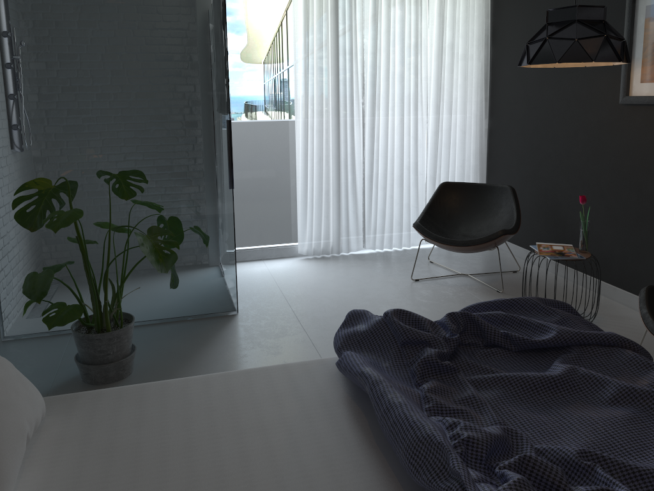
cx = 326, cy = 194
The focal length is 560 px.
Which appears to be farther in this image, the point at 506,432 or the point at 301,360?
the point at 301,360

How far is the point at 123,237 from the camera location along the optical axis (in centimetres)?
346

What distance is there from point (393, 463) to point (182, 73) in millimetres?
2599

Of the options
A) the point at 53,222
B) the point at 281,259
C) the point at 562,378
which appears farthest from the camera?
the point at 281,259

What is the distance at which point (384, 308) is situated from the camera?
12.4 ft

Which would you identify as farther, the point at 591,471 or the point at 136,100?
the point at 136,100

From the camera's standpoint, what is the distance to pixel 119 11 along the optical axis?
325 cm

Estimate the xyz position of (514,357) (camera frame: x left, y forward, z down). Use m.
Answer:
(-0.63, 1.90, 0.54)

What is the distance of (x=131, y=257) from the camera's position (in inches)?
137

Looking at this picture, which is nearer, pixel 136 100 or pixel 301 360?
pixel 301 360

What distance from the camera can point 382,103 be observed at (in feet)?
16.4

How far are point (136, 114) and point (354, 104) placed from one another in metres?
2.10

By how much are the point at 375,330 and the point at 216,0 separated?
2.32 meters

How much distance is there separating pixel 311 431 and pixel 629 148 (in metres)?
3.02

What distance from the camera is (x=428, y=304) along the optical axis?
3850 millimetres

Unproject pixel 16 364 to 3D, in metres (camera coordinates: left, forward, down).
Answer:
(1.68, 3.06, 0.92)

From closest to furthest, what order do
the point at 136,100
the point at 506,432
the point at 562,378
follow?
1. the point at 506,432
2. the point at 562,378
3. the point at 136,100

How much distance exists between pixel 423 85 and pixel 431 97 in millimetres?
148

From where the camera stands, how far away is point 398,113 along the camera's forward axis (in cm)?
503

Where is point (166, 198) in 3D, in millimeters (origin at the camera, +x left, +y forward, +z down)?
(993, 3488, 21)

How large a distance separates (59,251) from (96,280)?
276mm

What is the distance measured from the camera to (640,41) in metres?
3.53

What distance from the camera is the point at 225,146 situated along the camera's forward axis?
3.54 metres
